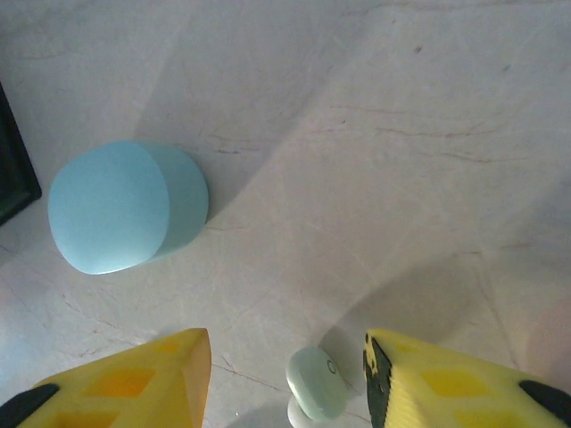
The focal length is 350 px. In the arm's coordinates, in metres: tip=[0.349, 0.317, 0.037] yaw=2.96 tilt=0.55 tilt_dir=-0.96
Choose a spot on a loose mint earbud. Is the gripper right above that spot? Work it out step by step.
Loose mint earbud: at (319, 383)
Where the gripper would land: (314, 318)
Gap right in the picture ≈ 0.006 m
Gap up in the picture ≈ -0.015 m
Picture right, in the arm's axes = (cos(yaw), sin(yaw)) = (cos(2.96), sin(2.96)) = (-0.984, 0.181)
Picture up, in the arm's axes = (-sin(yaw), cos(yaw)) = (-0.181, -0.984)
Move = gap right × picture right + gap up × picture up = 0.006 × (-0.984, 0.181) + (-0.015) × (-0.181, -0.984) = (-0.003, 0.016) m
New position = tip + move = (0.349, 0.317) + (-0.003, 0.016) = (0.346, 0.333) m
Length of the move = √((-0.003)² + 0.016²) = 0.016 m
Lined up (within 0.02 m)? 0.016 < 0.02, so yes
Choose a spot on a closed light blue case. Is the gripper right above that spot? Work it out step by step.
Closed light blue case: at (120, 205)
Where the gripper would land: (314, 318)
Gap right in the picture ≈ -0.054 m
Gap up in the picture ≈ 0.037 m
Picture right, in the arm's axes = (cos(yaw), sin(yaw)) = (cos(2.96), sin(2.96)) = (-0.984, 0.181)
Picture up, in the arm's axes = (-sin(yaw), cos(yaw)) = (-0.181, -0.984)
Move = gap right × picture right + gap up × picture up = -0.054 × (-0.984, 0.181) + 0.037 × (-0.181, -0.984) = (0.046, -0.046) m
New position = tip + move = (0.349, 0.317) + (0.046, -0.046) = (0.395, 0.271) m
Length of the move = √(0.046² + (-0.046)²) = 0.065 m
Lined up (within 0.02 m)? 0.065 ≥ 0.02, so no
